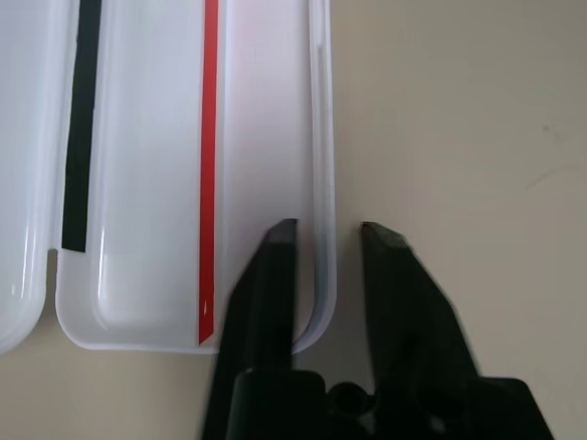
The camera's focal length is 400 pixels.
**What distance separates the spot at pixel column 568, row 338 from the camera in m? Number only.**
0.108

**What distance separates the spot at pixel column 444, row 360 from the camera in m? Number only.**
0.069

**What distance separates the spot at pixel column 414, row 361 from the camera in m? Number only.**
0.070

